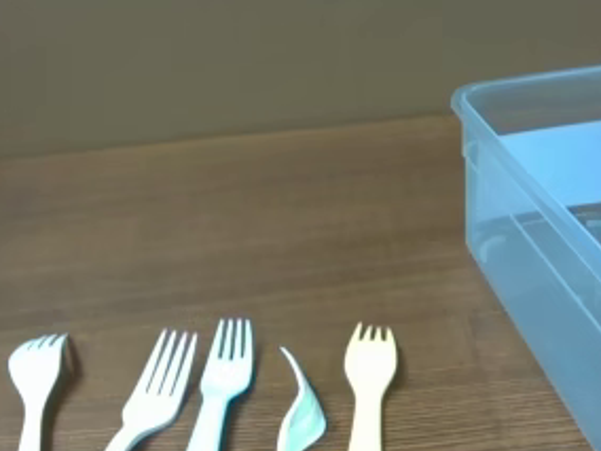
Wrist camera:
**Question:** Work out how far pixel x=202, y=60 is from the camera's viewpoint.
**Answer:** approximately 58.9 centimetres

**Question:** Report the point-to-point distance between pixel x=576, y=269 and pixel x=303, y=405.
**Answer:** approximately 14.0 centimetres

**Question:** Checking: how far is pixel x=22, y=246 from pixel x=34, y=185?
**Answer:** approximately 10.0 centimetres

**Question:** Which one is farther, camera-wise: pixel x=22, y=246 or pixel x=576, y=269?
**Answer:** pixel x=22, y=246

